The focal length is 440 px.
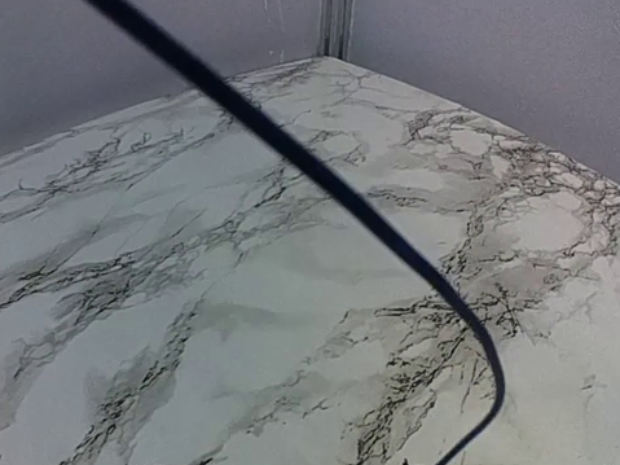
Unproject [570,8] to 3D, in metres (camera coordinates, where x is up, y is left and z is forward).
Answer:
(0.230, -0.265, 0.354)

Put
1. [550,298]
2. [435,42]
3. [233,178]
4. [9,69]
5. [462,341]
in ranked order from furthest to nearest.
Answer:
[435,42], [9,69], [233,178], [550,298], [462,341]

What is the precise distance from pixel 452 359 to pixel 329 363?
0.058 m

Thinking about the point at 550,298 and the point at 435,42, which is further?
the point at 435,42

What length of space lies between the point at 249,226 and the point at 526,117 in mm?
357

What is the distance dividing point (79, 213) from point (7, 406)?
0.145 m

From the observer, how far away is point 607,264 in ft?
0.820

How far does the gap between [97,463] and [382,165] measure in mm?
268

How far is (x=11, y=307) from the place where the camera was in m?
0.194

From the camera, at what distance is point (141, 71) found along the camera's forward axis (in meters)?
0.425

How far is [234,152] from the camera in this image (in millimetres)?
329

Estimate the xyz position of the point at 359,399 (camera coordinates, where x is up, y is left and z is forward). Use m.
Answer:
(-0.068, -0.021, 0.171)

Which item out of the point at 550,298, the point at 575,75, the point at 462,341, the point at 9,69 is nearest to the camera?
the point at 462,341

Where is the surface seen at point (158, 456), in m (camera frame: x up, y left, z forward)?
(-0.085, 0.057, 0.144)

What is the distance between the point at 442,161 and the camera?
336mm

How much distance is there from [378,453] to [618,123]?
41.0 centimetres

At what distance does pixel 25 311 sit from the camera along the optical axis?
0.633 ft

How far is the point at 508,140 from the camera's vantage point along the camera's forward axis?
15.17 inches

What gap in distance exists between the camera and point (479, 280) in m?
0.232

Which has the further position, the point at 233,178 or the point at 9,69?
the point at 9,69

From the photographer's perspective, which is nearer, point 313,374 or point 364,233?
point 313,374

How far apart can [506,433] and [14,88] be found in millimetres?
459

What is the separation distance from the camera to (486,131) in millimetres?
395
